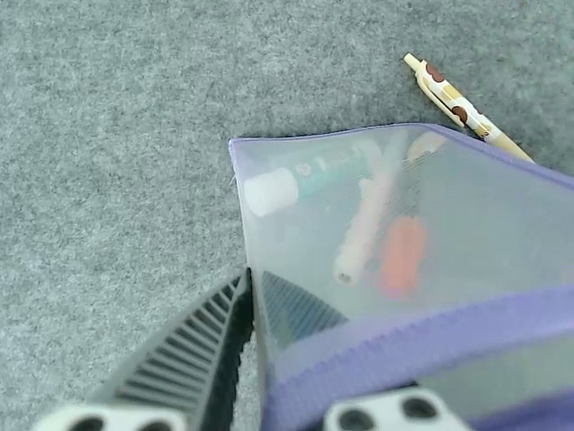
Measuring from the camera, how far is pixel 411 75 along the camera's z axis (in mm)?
264

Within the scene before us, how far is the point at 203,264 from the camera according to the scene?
0.264m

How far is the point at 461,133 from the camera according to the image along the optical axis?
257 millimetres

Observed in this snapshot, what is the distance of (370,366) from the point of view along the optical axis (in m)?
0.076

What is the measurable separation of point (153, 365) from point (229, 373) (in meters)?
0.018

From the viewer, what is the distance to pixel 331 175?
22.0 centimetres

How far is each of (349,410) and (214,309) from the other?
5.3 cm

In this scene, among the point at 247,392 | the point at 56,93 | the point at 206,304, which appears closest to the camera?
the point at 206,304

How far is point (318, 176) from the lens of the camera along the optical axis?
0.221m

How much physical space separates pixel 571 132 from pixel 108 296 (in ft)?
1.037

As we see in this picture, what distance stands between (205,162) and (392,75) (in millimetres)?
135

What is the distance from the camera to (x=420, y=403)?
0.070 m

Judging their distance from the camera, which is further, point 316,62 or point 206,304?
point 316,62

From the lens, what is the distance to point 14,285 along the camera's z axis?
269mm

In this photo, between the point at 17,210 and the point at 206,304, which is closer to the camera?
the point at 206,304

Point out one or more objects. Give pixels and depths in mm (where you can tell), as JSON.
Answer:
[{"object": "table", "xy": [108, 134], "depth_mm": 272}, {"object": "pouch", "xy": [484, 224]}, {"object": "pen", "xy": [457, 106], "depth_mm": 251}]

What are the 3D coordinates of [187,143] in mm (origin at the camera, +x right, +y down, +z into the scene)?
(-65, -49, 269)

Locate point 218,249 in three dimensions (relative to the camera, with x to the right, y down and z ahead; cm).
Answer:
(-4.4, 2.1, 26.4)
